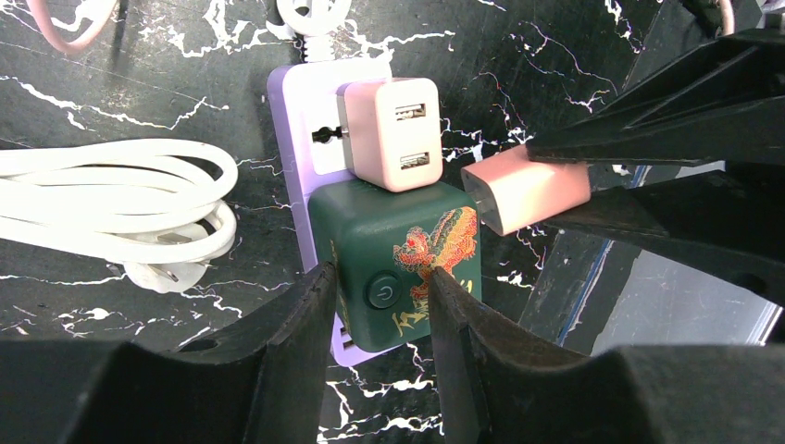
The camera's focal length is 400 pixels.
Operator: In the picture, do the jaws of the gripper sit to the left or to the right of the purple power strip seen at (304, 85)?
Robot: right
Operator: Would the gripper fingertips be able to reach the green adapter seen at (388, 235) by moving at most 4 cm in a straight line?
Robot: yes
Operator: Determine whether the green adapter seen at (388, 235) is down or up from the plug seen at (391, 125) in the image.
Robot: down
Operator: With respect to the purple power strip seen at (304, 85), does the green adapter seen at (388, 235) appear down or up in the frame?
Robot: down
